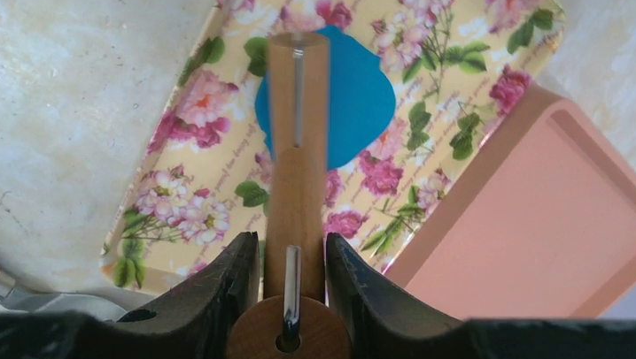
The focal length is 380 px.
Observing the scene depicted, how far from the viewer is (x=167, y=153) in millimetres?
224

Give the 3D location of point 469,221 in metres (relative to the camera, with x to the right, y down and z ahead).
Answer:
(0.132, 0.037, 0.339)

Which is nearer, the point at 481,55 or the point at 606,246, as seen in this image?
the point at 481,55

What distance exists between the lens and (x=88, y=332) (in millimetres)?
37

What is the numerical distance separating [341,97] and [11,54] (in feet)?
0.568

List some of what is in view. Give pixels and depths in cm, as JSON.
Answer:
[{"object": "floral tray", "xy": [191, 153], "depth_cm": 22.8}, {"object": "wooden rolling pin", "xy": [298, 91], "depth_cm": 18.4}, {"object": "dough", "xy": [360, 100], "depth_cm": 24.7}]

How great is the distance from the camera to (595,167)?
1.172ft

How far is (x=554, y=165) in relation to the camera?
33.9 centimetres

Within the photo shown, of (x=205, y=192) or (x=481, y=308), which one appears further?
(x=481, y=308)

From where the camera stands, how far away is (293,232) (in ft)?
0.461

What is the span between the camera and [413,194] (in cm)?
31.0

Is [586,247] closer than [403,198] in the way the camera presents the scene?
No

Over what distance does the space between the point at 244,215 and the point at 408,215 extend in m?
0.138

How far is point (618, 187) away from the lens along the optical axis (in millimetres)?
380

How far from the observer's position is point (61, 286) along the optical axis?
0.240m

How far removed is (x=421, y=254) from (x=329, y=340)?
248 mm

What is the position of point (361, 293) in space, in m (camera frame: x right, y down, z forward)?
(0.010, 0.027, 0.089)

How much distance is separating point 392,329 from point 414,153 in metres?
0.239
